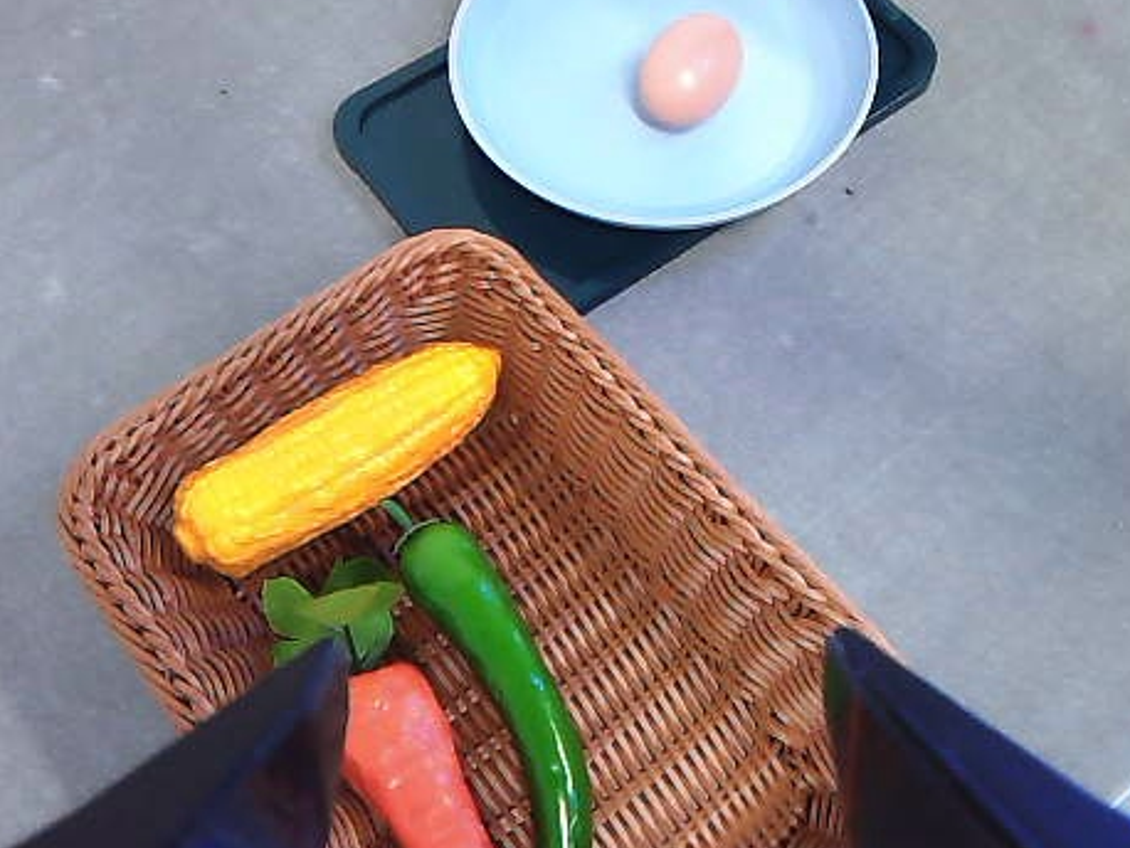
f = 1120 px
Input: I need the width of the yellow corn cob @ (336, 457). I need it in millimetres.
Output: Around 47 millimetres
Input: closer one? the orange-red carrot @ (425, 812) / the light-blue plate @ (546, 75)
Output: The orange-red carrot
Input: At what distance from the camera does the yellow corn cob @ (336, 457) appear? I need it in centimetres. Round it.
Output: Around 42 centimetres
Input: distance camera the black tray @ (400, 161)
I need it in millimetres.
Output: Around 545 millimetres
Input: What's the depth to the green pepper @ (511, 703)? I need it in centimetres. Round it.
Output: Around 39 centimetres
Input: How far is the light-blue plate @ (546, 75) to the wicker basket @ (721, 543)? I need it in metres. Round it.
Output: Around 0.28 metres
